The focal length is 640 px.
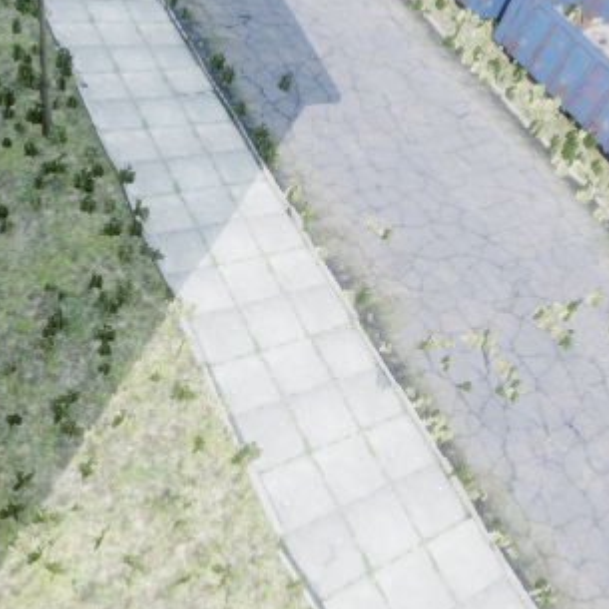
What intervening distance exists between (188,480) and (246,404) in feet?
5.05

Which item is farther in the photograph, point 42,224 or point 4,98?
point 4,98

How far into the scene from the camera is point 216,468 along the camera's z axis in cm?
997

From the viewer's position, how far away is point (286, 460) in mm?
10315

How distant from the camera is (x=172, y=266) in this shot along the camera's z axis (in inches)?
473

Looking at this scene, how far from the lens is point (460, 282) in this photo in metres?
13.7

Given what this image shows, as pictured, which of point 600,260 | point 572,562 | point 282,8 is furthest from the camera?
point 282,8

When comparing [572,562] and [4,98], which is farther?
[4,98]

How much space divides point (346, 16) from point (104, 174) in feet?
34.6

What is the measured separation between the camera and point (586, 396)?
12647 millimetres

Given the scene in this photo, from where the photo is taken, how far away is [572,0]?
69.3 ft

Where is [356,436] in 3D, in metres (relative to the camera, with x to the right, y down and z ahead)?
(0.92, 2.18, 10.86)

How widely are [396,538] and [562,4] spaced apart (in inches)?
747

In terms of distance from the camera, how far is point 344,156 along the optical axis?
15.2 m

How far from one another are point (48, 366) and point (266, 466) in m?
3.68

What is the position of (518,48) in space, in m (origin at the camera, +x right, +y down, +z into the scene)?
(7.13, -8.51, 20.15)

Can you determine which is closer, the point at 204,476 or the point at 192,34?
the point at 204,476

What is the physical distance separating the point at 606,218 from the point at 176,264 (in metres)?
11.4

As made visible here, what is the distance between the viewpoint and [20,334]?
413 inches

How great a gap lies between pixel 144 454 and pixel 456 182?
33.2ft

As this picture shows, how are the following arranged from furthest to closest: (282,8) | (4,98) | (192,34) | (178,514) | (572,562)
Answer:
(282,8) → (192,34) → (4,98) → (572,562) → (178,514)

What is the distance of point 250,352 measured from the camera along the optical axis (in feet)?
37.2

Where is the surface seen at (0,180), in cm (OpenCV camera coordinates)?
(-553, -233, 1220)
